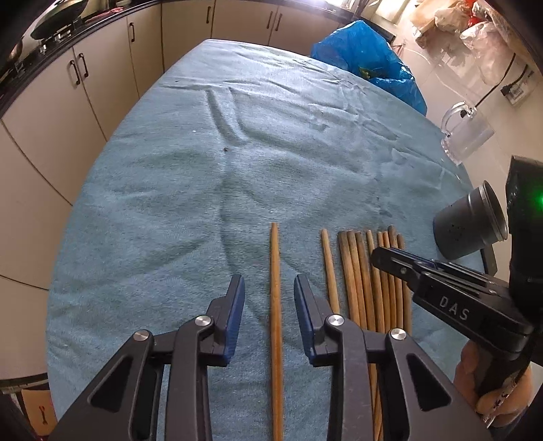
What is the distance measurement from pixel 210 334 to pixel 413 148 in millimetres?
398

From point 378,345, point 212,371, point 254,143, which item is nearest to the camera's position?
point 378,345

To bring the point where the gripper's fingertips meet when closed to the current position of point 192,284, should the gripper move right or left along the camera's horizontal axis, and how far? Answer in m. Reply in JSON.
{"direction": "left", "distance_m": 0.055}

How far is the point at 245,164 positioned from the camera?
18.6 centimetres

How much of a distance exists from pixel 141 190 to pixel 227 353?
15.1 centimetres

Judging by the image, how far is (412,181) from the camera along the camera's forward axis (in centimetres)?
24.6

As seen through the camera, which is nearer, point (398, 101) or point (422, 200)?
point (422, 200)

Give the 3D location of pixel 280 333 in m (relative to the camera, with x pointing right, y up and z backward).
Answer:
(0.007, -0.077, -0.137)

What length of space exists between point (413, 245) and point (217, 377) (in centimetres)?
24.0

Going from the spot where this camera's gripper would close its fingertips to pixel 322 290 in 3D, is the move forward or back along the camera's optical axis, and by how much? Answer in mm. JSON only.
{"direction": "forward", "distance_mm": 29}

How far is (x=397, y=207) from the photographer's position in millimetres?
216

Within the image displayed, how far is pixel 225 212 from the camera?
16.5 centimetres

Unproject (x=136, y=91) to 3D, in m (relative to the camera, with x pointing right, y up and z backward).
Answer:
(-0.808, 0.827, -0.871)

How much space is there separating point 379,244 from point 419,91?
0.71 meters

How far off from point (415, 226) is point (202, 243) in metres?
0.24

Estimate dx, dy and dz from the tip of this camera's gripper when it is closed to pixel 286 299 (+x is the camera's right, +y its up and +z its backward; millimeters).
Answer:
(13, -19, -19)

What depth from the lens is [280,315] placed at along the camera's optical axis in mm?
142

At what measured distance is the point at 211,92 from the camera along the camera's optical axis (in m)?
0.22

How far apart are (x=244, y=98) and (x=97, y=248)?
232 mm

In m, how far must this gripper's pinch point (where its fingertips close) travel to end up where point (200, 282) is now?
0.05

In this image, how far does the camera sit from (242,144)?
0.642 ft

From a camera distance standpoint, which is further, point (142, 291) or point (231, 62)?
point (231, 62)

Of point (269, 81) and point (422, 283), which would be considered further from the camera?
point (269, 81)

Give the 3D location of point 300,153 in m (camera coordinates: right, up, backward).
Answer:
(0.032, 0.078, -0.208)

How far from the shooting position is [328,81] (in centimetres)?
30.3

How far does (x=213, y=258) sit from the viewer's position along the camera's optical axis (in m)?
0.15

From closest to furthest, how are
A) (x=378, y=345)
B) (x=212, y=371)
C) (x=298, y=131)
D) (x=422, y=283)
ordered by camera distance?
(x=378, y=345)
(x=422, y=283)
(x=212, y=371)
(x=298, y=131)
